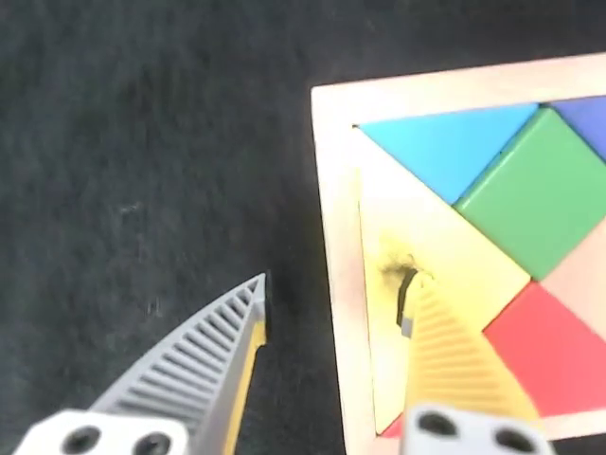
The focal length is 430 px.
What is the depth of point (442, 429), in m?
0.074
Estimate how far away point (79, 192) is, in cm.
12.4
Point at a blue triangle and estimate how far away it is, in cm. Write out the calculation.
Position in the image: (447, 149)
Opposite edges: (448, 114), (458, 198)
Size in the image = sqrt((458 - 448)^2 + (198 - 114)^2) = 85 px
Real size: about 2.5 cm
Distance = focal length * real size / size in the image = 430 * 2.5 / 85 = 12.6 cm
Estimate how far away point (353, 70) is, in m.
0.115
